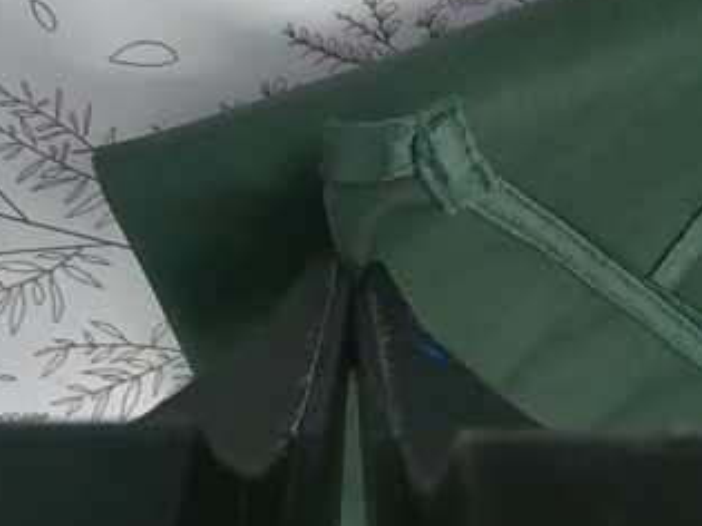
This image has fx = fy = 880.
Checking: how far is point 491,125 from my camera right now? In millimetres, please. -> 156 millimetres or so.
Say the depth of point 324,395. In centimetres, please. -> Depth: 9.2 centimetres.
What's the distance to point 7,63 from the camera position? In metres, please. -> The depth is 0.146 metres.
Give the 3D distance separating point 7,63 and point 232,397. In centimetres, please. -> Around 8.8 centimetres.
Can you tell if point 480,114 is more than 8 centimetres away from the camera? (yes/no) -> yes
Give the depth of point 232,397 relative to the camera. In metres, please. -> It's roughly 0.088 metres from the lens.
